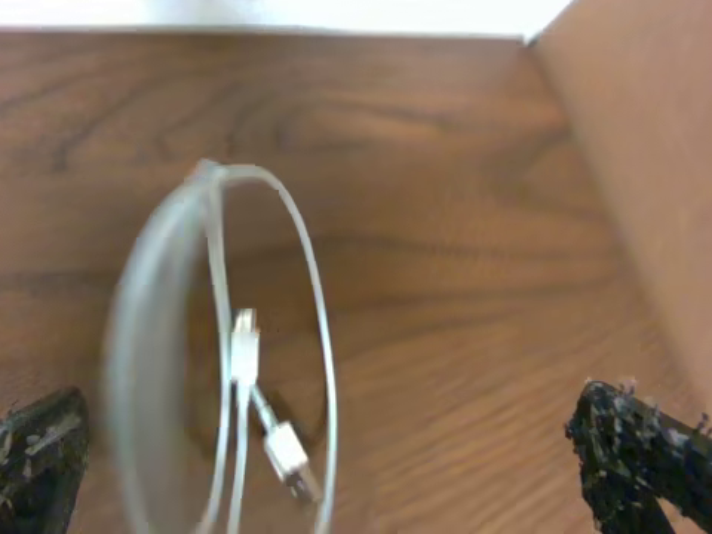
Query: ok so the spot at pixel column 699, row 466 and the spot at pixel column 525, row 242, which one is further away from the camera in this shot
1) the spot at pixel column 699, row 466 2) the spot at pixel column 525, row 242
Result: 2
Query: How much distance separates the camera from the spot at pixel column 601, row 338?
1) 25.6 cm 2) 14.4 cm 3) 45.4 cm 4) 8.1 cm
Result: 1
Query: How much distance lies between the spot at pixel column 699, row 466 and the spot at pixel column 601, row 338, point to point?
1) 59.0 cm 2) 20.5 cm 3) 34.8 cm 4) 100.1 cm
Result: 2
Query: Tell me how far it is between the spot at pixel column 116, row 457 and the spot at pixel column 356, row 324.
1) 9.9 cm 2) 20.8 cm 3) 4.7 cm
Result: 1
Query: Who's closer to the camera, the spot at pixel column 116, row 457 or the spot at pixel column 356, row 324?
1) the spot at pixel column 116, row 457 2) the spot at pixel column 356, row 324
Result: 1
